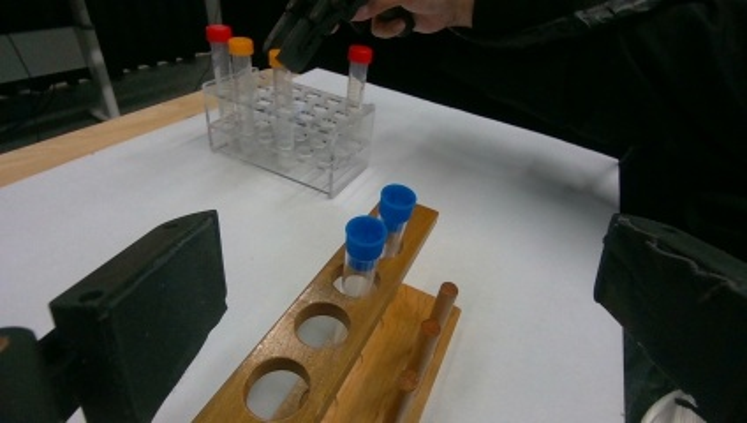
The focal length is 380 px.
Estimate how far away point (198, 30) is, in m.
2.38
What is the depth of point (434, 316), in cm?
20.7
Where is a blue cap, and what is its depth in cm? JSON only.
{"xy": [397, 201], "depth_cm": 17.6}
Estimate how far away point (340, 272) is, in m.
0.19
